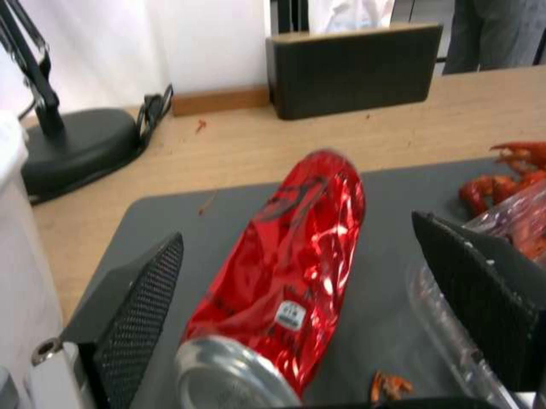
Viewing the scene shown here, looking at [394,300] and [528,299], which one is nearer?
[528,299]

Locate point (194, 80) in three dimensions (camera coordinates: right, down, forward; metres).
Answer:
(-0.132, -0.162, 0.472)

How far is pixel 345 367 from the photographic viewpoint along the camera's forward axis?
166mm

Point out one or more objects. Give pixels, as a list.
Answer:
- crushed red can (284, 267)

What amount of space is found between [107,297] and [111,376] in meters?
0.02

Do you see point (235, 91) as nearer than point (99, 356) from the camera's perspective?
No

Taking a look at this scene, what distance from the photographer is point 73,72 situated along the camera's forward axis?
0.46 meters

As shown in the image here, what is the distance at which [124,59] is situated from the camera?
45.4cm

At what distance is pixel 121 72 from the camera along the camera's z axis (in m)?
0.46

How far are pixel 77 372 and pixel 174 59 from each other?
462 millimetres

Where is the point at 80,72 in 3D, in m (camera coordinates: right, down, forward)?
(-0.320, -0.168, 0.458)

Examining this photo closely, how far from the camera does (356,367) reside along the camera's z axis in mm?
165

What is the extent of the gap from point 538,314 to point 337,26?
411 millimetres

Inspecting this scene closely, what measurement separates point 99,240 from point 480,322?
0.30 metres

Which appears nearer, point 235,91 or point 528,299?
point 528,299

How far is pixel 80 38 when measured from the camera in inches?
17.29

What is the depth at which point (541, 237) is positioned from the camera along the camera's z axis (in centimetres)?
18.4

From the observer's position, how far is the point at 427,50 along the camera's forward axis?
1.340 ft
